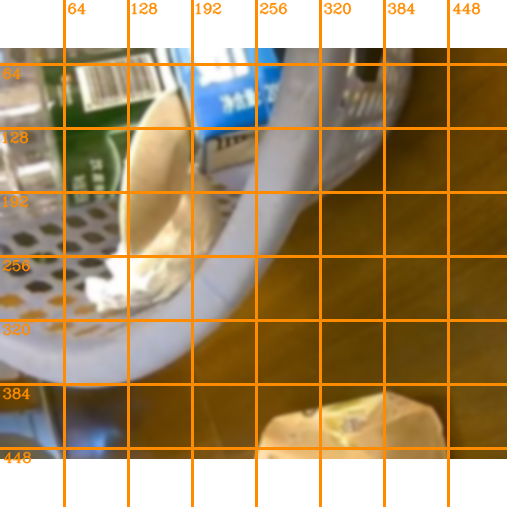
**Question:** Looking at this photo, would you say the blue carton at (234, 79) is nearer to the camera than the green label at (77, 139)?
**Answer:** Yes.

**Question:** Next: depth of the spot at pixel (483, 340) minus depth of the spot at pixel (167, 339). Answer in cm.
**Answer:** 13.0

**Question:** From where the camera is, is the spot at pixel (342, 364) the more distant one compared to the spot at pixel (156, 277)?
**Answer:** Yes.

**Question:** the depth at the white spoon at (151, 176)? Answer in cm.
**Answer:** 16.3

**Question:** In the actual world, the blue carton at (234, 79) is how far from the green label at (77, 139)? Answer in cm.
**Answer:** 7.5

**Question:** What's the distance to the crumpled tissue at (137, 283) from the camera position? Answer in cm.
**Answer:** 16.0

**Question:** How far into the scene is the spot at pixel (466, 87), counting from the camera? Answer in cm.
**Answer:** 25.4

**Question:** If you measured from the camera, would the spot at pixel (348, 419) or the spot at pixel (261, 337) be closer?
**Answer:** spot at pixel (348, 419)

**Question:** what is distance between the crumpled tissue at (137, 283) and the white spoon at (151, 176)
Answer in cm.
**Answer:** 3.2

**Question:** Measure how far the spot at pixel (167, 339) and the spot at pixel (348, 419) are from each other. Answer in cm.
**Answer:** 20.1

